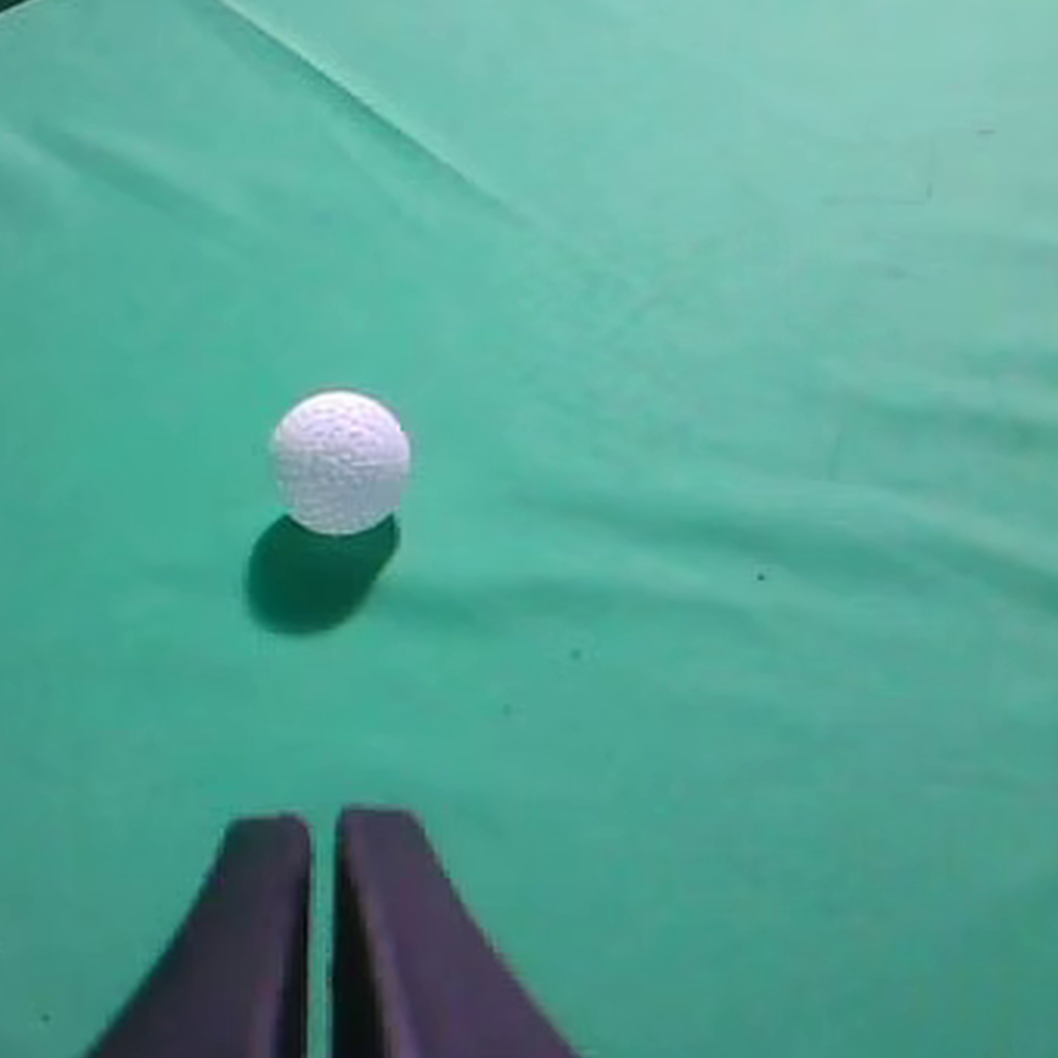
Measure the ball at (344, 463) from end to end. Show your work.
Physical span ≈ 3.6 cm
Edge pixels: (321, 394), (366, 529)
Span in pixels = sqrt((366 - 321)^2 + (529 - 394)^2) = 142 px
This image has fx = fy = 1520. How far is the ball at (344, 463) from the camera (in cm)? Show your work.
Distance from the camera = focal length * physical span / span in pixels = 1520 * 3.6 / 142 = 38.5 cm
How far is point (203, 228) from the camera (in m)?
0.495
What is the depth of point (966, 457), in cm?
38.4
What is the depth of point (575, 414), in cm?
41.8
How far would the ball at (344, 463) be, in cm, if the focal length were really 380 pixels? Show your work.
Distance from the camera = focal length * physical span / span in pixels = 380 * 3.6 / 142 = 9.6 cm
